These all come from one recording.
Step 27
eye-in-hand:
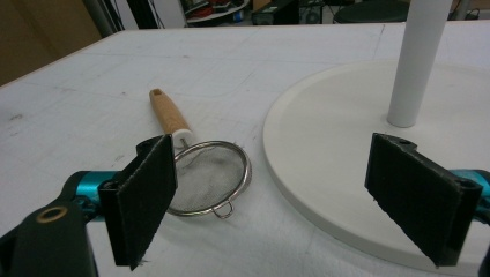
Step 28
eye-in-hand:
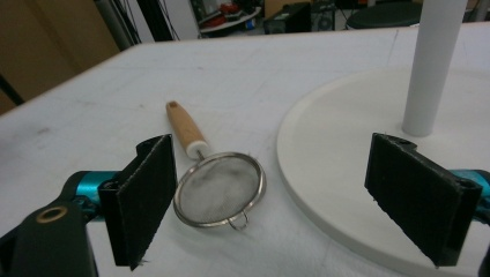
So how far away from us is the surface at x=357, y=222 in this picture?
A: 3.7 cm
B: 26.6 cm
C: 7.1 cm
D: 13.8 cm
D
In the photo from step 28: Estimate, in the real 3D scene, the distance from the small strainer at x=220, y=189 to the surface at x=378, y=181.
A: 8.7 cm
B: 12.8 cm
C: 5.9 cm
B
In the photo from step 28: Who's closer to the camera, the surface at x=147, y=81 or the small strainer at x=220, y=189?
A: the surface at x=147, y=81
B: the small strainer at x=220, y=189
B
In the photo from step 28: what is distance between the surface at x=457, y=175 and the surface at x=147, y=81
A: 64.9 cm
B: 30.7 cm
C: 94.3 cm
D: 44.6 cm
D
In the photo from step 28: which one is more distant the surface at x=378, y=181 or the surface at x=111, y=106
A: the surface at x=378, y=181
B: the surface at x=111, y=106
B
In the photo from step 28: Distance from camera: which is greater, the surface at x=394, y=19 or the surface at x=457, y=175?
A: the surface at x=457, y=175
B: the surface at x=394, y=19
B
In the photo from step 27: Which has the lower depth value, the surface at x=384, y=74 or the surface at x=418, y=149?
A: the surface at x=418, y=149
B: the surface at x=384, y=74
A
